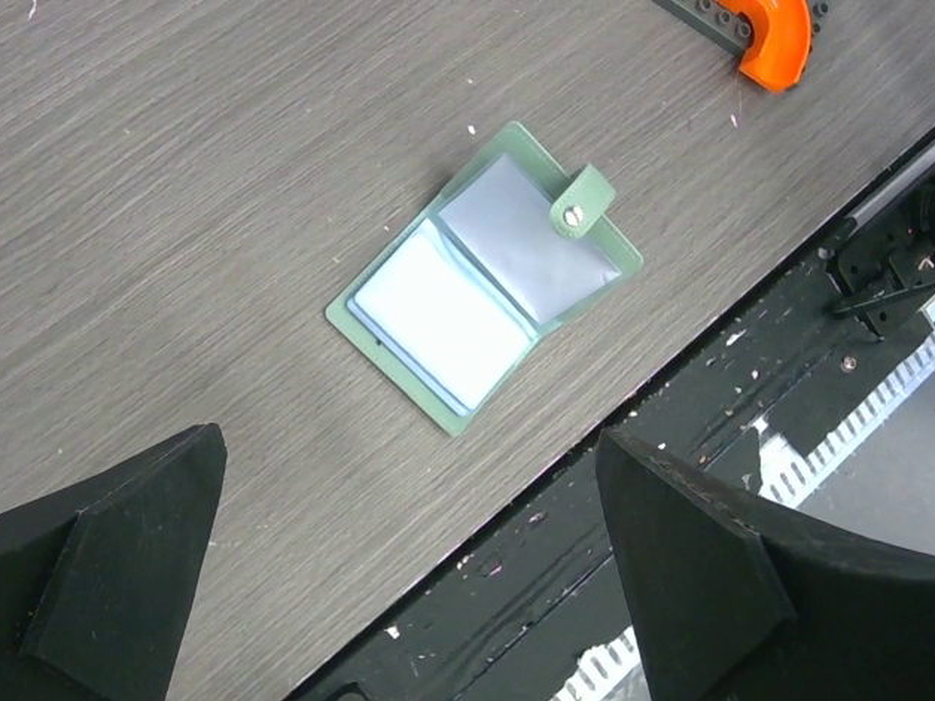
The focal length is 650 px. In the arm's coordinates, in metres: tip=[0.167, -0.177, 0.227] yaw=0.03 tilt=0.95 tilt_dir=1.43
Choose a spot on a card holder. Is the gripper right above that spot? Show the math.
Card holder: at (509, 253)
Where the gripper would land: (321, 415)
Gap right in the picture ≈ 0.102 m
Gap up in the picture ≈ 0.091 m
Picture right, in the arm's axes = (cos(yaw), sin(yaw)) = (cos(0.03), sin(0.03)) = (1.000, 0.030)
Picture up, in the arm's axes = (-sin(yaw), cos(yaw)) = (-0.030, 1.000)
Move = gap right * picture right + gap up * picture up = 0.102 * (1.000, 0.030) + 0.091 * (-0.030, 1.000) = (0.099, 0.094) m
Target = tip + move = (0.167, -0.177) + (0.099, 0.094) = (0.266, -0.083) m
Distance to move = sqrt(0.099^2 + 0.094^2) = 0.137 m
Lined up (within 0.02 m)? 0.137 >= 0.02, so no
